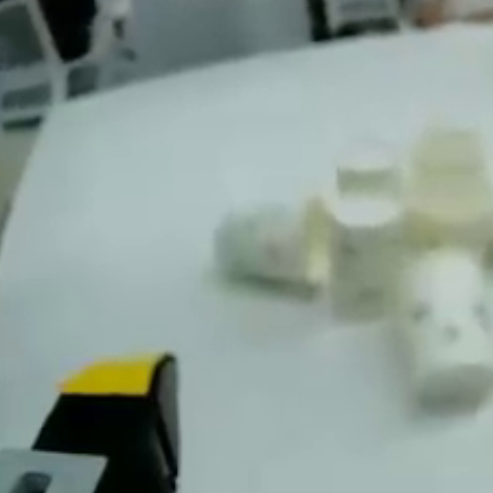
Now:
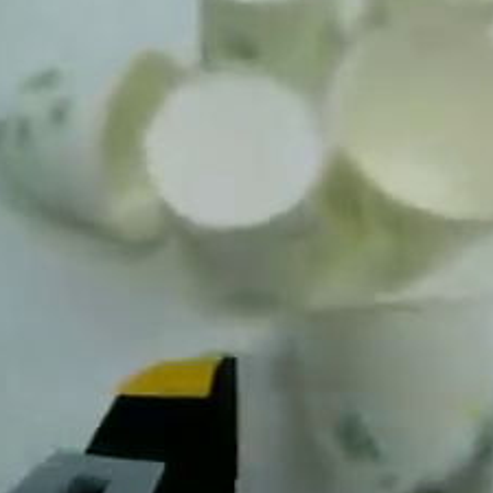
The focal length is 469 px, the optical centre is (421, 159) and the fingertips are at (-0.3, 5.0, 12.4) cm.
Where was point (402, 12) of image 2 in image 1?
[431, 173]
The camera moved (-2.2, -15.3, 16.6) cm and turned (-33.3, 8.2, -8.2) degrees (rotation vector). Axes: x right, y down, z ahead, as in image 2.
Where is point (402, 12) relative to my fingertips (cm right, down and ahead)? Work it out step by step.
In image 1: (431, 173)
Lens distortion: small
With the camera's turn undone = (431, 173) rotated by (33.3, -8.2, 8.2) degrees = (378, -134)
Parallax in y = -134 - 12 = -146 px
Pixels from centre = -134 - 159 = -293 px
Depth = (focal length · move down - pixels from centre · move ahead) / parallax = (469 · (-15.3) - (-293) · 16.6) / (-146) = (-7175.7 - (-4863.8)) / (-146) = -2311.9 / (-146) = 15.8 cm
Right of the camera ≈ -0.7 cm
Down from the camera ≈ -5.2 cm
Offset = (right, down, depth) - fingertips = (-0.7, -5.2, 15.8) - (-0.3, 5.0, 12.4) = (-0.4, -10.2, 3.4) cm
If I closed now, would that point be between the fingertips? no
